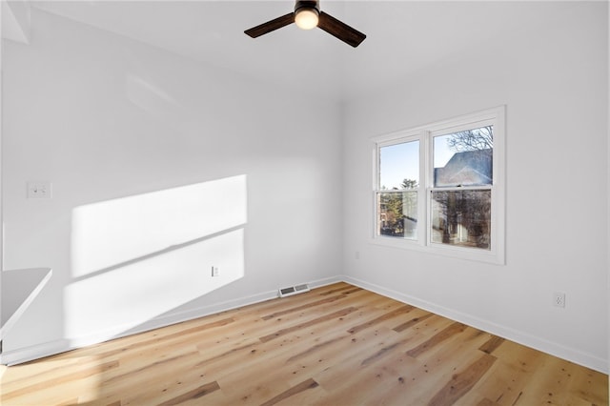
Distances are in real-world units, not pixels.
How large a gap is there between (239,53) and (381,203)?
2.52 meters

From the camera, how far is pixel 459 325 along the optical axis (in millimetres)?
2859

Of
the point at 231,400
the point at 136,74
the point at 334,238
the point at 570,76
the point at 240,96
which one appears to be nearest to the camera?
the point at 231,400

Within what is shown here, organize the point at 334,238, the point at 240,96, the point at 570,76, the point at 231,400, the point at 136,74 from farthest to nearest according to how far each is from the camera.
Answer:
1. the point at 334,238
2. the point at 240,96
3. the point at 136,74
4. the point at 570,76
5. the point at 231,400

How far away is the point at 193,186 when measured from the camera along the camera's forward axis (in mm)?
3031

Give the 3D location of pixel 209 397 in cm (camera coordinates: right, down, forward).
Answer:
(-61, 125, 184)

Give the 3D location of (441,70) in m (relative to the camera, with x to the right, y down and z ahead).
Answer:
(1.49, -1.44, 3.11)

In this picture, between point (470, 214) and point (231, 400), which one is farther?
point (470, 214)

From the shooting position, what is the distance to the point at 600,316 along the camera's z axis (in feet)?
6.98

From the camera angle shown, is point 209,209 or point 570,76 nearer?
point 570,76

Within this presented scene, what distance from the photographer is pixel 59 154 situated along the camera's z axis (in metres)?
2.38

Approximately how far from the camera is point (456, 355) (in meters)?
2.30

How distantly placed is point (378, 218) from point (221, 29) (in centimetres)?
287

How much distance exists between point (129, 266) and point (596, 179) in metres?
3.94

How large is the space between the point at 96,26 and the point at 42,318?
2511 mm

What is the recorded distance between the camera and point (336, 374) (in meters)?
2.09

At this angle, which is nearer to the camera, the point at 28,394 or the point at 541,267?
the point at 28,394

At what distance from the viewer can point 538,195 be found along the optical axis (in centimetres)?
243

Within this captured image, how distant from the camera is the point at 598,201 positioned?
2.14 metres

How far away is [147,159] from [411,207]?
3001 millimetres

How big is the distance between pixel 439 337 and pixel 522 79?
241 cm

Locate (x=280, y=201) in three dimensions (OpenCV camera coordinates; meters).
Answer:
(-0.32, -0.02, 3.72)

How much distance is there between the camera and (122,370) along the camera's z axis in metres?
2.13
